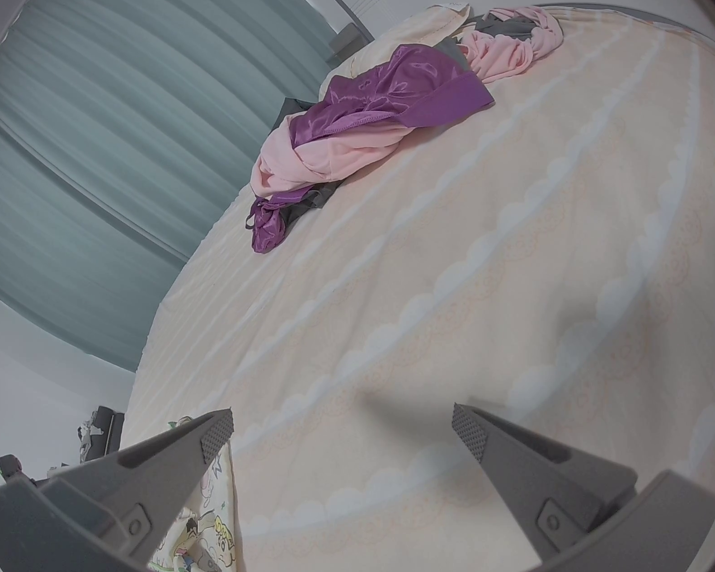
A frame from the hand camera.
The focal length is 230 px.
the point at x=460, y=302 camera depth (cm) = 13.0
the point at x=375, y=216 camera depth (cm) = 22.2
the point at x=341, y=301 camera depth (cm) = 19.1
